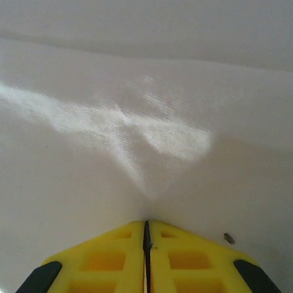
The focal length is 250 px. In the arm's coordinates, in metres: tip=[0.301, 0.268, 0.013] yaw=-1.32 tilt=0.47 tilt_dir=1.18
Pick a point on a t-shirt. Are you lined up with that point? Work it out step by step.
T-shirt: pixel (133, 125)
Spot straight below the gripper: (148, 232)
Gap right in the picture ≈ -0.004 m
Gap up in the picture ≈ 0.040 m
Picture right, in the arm's axes = (cos(yaw), sin(yaw)) = (cos(-1.32), sin(-1.32)) = (0.248, -0.969)
Picture up, in the arm's axes = (-sin(yaw), cos(yaw)) = (0.969, 0.248)
Move = gap right × picture right + gap up × picture up = -0.004 × (0.248, -0.969) + 0.040 × (0.969, 0.248) = (0.038, 0.014) m
Goal = tip + move = (0.301, 0.268) + (0.038, 0.014) = (0.339, 0.282) m
Length of the move = √(0.038² + 0.014²) = 0.040 m
Lined up (within 0.02 m)? 0.040 ≥ 0.02, so no
